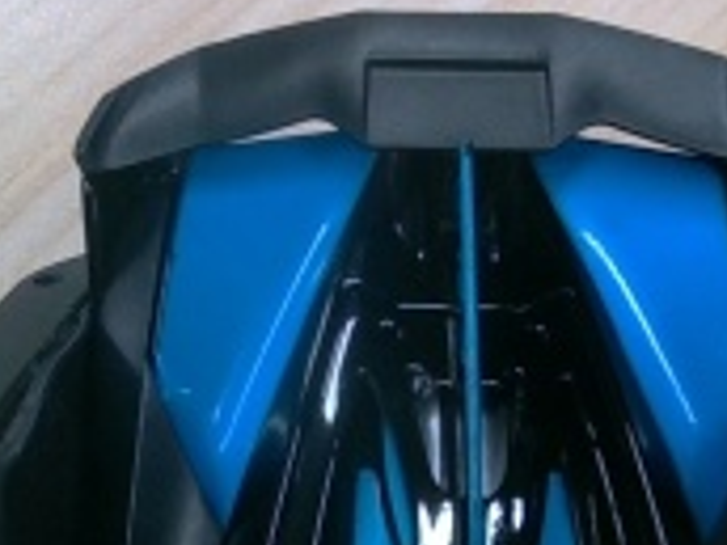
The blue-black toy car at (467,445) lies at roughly 74 mm from the camera.
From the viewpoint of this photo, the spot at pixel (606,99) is 76 mm away.
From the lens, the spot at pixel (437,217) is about 77 mm away.
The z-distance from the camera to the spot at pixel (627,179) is 76 mm.
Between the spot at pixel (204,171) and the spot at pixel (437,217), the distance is 20 mm.
